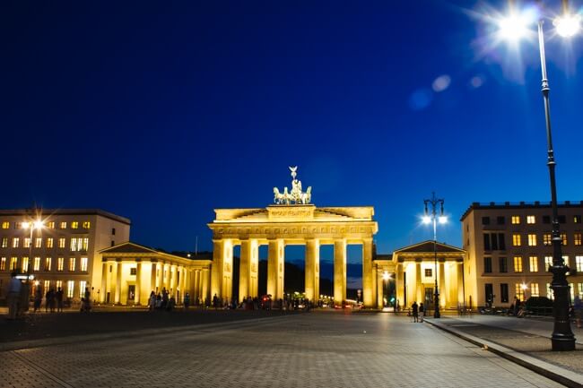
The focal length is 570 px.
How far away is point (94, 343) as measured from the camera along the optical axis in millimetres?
19141

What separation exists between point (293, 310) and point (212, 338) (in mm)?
46553

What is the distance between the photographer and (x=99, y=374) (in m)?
12.2

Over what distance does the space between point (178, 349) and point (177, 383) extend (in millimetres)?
7127

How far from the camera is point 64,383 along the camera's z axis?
35.9ft

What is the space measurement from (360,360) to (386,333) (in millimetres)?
13197

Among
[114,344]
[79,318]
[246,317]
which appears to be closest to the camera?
[114,344]

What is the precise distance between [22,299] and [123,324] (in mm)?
5803

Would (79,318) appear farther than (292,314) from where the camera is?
No

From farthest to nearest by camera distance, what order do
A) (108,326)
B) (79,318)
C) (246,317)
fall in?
(246,317) > (79,318) > (108,326)

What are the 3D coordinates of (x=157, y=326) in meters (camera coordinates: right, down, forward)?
(-6.29, 6.22, 26.70)

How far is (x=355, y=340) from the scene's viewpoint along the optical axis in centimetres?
2392

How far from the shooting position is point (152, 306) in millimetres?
52125

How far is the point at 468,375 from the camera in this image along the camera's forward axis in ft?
43.4

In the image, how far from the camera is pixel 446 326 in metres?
35.3

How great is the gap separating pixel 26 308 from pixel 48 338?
13253 mm

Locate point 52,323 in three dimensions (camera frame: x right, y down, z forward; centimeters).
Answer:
(-1134, 613, 2702)

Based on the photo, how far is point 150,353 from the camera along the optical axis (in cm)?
1667

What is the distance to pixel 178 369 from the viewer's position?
13289mm

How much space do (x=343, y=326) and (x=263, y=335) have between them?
35.3ft

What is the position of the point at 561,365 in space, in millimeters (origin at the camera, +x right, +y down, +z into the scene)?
(6653, 4215, 14016)

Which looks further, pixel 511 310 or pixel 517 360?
pixel 511 310
